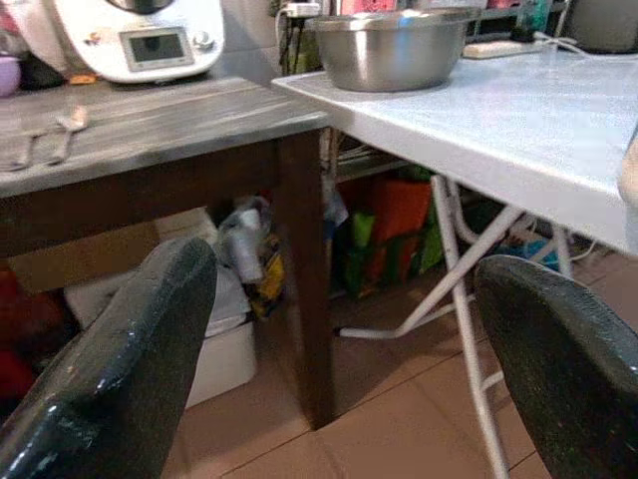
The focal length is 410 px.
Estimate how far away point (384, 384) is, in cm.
101.6
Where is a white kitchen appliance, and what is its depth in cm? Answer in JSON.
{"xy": [140, 35], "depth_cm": 77.1}
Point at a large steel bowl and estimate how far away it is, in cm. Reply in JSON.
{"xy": [388, 48], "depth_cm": 59.6}
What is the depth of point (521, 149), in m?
0.396
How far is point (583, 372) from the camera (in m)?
0.064
